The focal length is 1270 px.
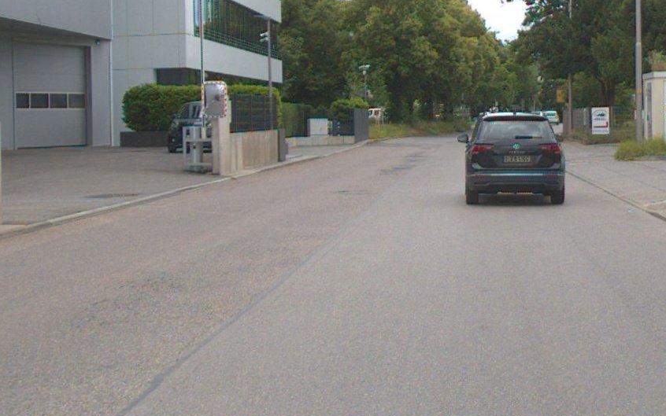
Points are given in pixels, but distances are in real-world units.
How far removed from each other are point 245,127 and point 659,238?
23912 millimetres

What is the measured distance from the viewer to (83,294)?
11.8 metres

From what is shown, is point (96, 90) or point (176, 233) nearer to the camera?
point (176, 233)

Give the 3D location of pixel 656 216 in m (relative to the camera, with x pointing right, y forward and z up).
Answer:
(4.84, 18.76, -0.14)

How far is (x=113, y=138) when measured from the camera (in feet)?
161

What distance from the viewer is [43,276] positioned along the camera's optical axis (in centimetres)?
1328

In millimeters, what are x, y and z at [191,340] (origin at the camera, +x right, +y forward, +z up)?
(-978, 9195, -881)

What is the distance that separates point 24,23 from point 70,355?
32.8 metres

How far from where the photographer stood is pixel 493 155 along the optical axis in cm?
2195

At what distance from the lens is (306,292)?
37.9 feet

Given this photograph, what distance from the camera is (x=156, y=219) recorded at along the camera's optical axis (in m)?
20.4

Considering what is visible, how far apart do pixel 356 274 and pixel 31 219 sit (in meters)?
8.78

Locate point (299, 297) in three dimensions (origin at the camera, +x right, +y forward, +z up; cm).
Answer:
(-28, 1122, -74)

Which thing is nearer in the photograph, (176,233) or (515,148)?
(176,233)

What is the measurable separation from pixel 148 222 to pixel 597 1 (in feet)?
182

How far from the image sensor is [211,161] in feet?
116

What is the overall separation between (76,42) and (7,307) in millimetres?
37352

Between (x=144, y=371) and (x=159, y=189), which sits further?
(x=159, y=189)

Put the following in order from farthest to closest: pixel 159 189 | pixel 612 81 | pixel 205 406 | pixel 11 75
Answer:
pixel 612 81
pixel 11 75
pixel 159 189
pixel 205 406

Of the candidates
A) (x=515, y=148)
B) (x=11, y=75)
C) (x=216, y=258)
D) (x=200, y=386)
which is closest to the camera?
(x=200, y=386)

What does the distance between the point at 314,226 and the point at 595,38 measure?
47818 mm

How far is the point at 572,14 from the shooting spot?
71.5 meters

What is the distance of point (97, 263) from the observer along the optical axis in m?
14.4
